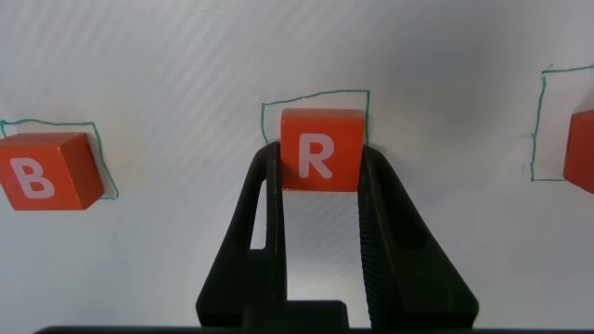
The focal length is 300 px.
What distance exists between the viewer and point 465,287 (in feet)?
0.223

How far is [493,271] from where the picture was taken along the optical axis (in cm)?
14.9

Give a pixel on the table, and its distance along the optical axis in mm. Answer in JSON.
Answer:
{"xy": [186, 56], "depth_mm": 110}

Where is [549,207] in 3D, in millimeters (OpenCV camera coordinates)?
(116, 19, 133)

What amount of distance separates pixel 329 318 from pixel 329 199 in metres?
0.075

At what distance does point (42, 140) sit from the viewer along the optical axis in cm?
11.5

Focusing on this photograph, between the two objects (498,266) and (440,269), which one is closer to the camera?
(440,269)

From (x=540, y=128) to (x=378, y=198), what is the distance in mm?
81

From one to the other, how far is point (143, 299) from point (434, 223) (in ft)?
0.509

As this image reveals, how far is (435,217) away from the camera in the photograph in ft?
0.448

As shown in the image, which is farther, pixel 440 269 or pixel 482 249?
pixel 482 249

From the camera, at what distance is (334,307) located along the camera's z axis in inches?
2.52

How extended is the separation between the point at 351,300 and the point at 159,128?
127mm

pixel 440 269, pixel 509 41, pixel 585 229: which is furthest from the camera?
pixel 585 229

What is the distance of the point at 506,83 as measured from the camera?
11.1 centimetres

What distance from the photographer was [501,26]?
0.104m

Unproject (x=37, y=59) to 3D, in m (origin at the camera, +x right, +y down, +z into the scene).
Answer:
(-0.095, -0.040, 0.111)

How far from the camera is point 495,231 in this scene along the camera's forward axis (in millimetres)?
139
